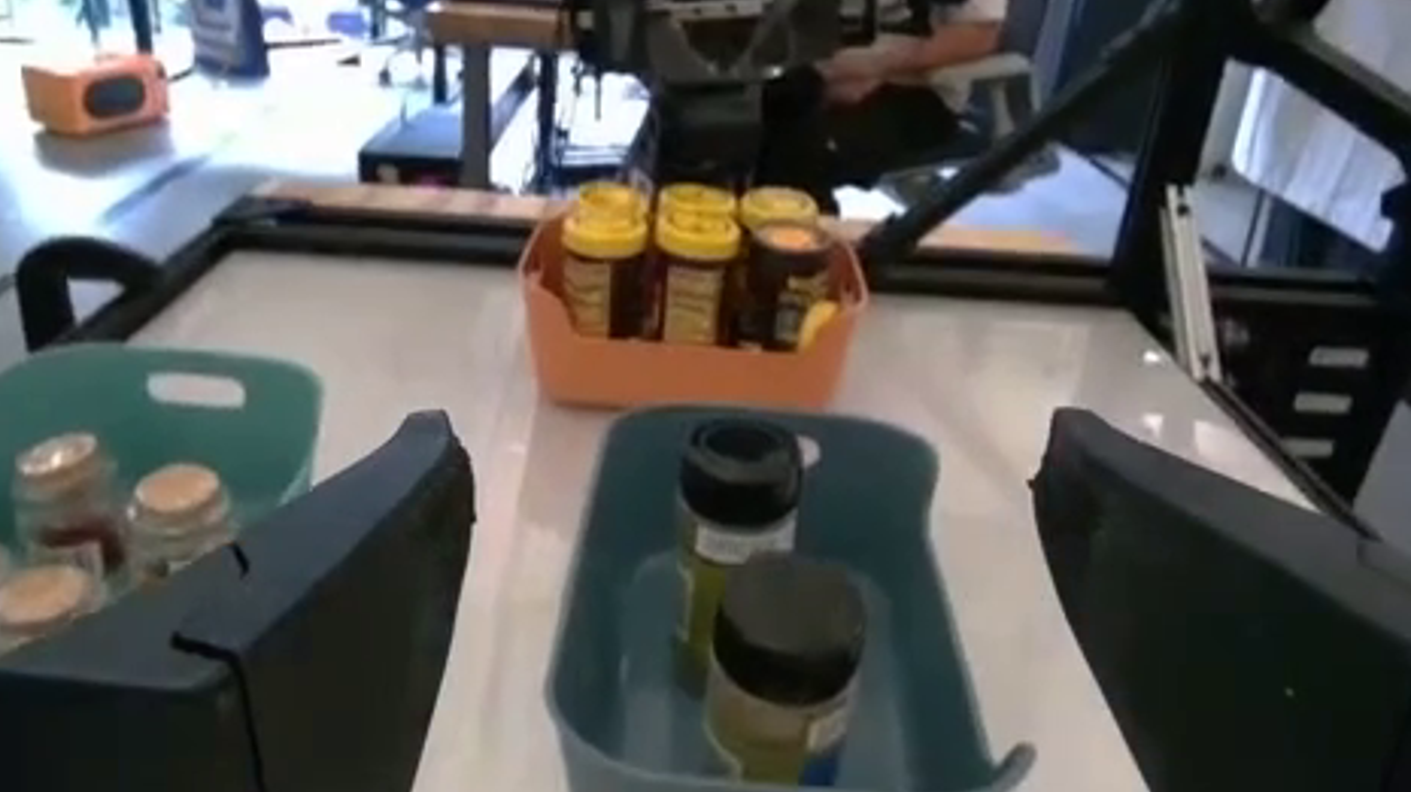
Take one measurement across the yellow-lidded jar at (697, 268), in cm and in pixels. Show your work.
True size: about 7.6 cm
Edges: (697, 213), (697, 344)
Apparent size = 344 - 213 = 131 px
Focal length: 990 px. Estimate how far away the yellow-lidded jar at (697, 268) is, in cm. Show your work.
Distance from the camera = focal length * true size / apparent size = 990 * 7.6 / 131 = 57.4 cm
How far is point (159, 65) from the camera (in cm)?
400.0
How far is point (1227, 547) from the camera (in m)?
0.074
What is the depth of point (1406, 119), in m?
0.732
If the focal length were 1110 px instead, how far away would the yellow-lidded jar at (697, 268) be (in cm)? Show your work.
Distance from the camera = focal length * true size / apparent size = 1110 * 7.6 / 131 = 64.4 cm
